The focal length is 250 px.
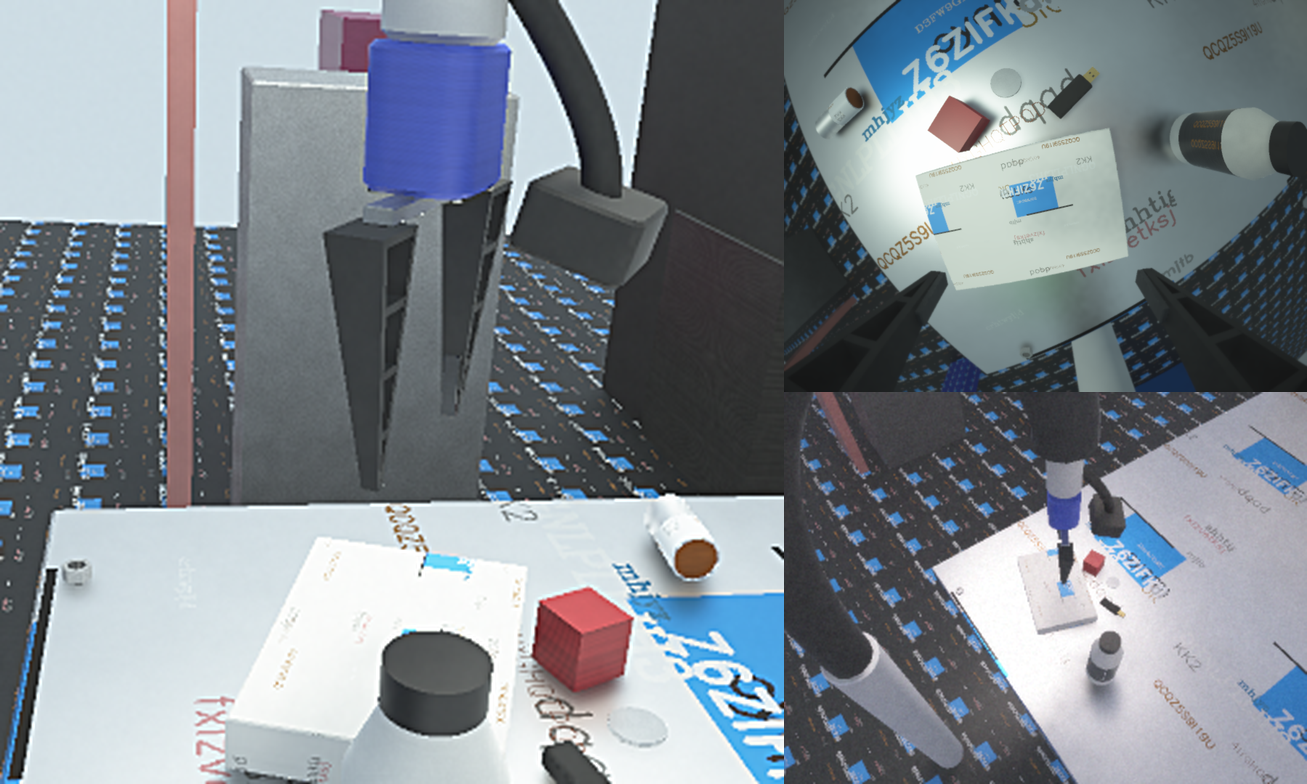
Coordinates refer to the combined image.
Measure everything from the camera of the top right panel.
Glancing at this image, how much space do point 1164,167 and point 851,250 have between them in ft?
4.962

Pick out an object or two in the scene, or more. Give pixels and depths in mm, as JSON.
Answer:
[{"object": "nut", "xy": [1025, 353], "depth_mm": 244}, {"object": "battery", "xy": [839, 112], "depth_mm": 156}, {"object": "coin", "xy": [1005, 83], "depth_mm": 179}, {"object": "cube", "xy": [958, 124], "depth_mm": 159}, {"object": "box", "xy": [1027, 211], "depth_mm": 181}, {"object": "bottle", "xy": [1240, 143], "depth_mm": 110}]

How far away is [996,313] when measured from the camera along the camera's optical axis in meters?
0.230

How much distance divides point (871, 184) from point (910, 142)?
6.1 centimetres

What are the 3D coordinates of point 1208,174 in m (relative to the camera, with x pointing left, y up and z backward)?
(-0.157, 0.021, -0.202)

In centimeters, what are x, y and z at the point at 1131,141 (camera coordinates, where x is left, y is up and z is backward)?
(-7.2, 4.5, -19.4)

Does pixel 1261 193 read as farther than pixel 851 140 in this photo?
Yes

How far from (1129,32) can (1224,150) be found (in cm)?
12.7

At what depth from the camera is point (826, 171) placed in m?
0.190

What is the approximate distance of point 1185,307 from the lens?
0.227 feet

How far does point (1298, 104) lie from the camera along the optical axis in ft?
0.602

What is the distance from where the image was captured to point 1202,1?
160mm

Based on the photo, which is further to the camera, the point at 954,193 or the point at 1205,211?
the point at 1205,211

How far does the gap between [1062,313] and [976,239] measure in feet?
0.393

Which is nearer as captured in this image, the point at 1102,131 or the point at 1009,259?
the point at 1102,131

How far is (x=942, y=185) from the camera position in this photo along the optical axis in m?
0.175

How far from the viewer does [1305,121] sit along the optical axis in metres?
0.188

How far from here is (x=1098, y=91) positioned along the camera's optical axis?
0.184 m
